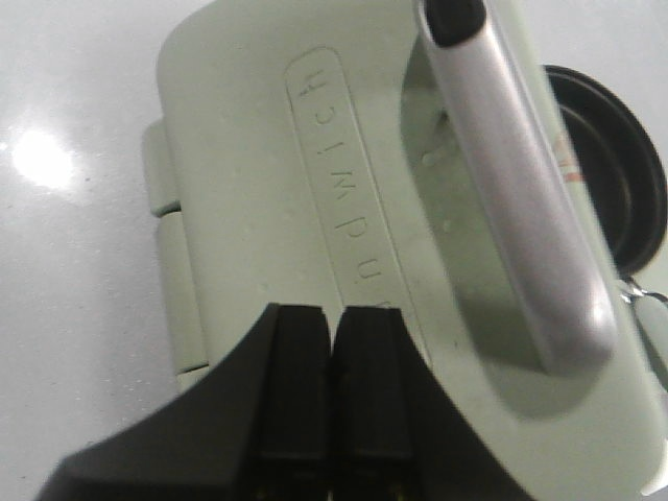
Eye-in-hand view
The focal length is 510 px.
Measured from the camera, the point at <89, 374> is 29.3cm away.
The point at <475, 198> appears at a camera distance of 15.7cm.
The photo places the point at <547, 368> at a depth of 14.1cm.
In this image, the depth of the point at <638, 480> is roughly 13.6cm.
